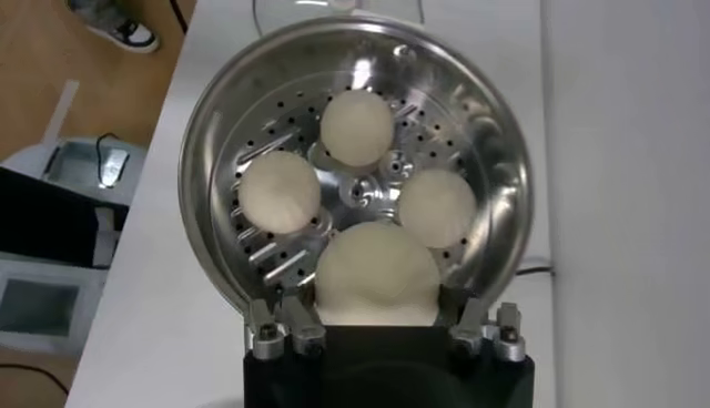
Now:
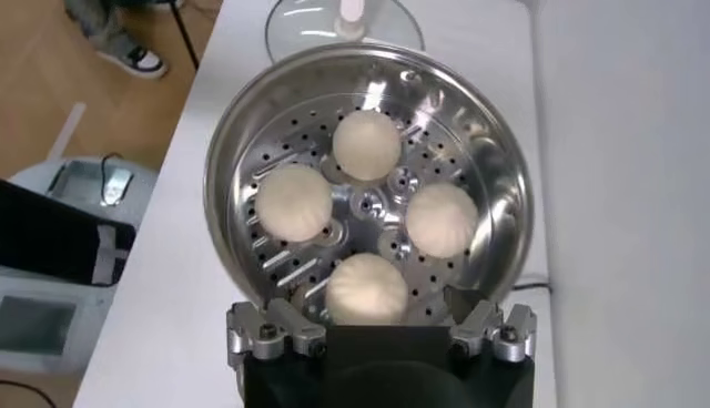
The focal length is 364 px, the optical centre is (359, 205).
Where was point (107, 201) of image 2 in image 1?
[104, 182]
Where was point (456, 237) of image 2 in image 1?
[452, 226]
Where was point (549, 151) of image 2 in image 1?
[556, 127]
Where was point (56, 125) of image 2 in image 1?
[49, 105]
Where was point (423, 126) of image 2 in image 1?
[418, 106]
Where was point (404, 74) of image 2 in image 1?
[397, 49]
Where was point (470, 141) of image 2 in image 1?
[469, 121]
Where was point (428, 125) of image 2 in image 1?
[424, 104]
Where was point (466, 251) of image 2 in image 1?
[463, 240]
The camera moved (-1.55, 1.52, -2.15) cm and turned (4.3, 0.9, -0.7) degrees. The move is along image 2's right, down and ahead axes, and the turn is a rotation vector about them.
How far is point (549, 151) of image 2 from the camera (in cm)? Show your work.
In image 1: (556, 127)
Lens distortion: small
With the camera's turn undone = (556, 127) rotated by (-4.3, -0.9, 0.7) degrees = (547, 158)
Parallax in y = 158 - 151 = 7 px, too small to triangulate
Depth by eye ≈ 62.9 cm
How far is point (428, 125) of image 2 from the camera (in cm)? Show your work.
In image 1: (424, 104)
Lens distortion: small
With the camera's turn undone = (424, 104) rotated by (-4.3, -0.9, 0.7) degrees = (418, 134)
Parallax in x = 418 - 428 = -10 px
Pixels from centre = 418 - 359 = 59 px
Depth = (focal length * move right - pixels from centre * move ahead) / parallax = (364 * (-1.55) - 59 * (-2.15)) / (-10) = (-564.2 - (-126.85)) / (-10) = -437.35 / (-10) = 43.7 cm
